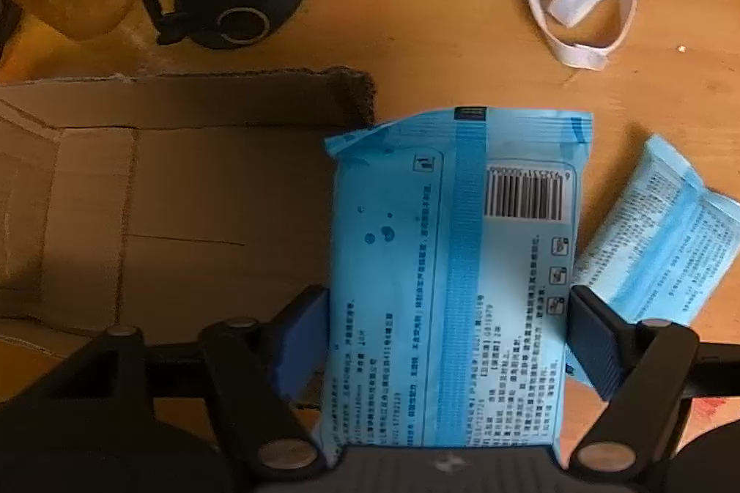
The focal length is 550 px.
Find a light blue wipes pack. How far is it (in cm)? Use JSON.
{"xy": [454, 205], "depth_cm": 13.6}
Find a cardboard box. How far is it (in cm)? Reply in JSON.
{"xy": [169, 205], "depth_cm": 27.5}
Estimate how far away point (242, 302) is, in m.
0.265
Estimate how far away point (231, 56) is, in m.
0.300
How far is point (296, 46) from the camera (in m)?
0.299
